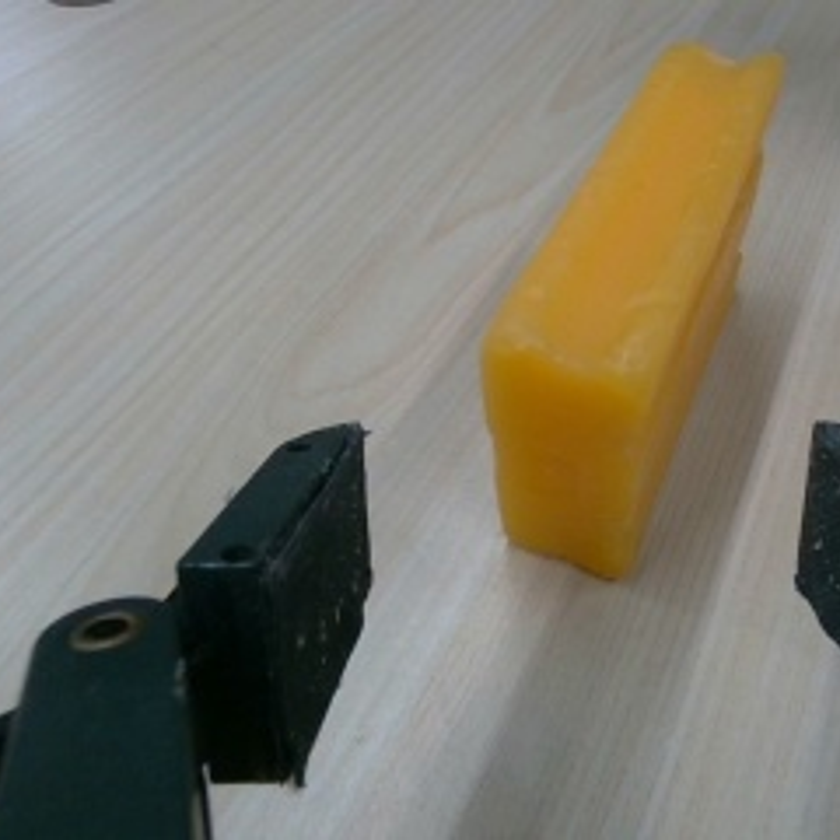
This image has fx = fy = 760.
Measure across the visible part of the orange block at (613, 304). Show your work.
Physical size ≈ 12.7 cm
Edge pixels: (523, 549), (708, 50)
Apparent size = √((708 − 523)² + (549 − 50)²) = 532 px
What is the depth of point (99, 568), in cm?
17.5
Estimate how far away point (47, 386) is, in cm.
21.0
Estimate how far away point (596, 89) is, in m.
0.306
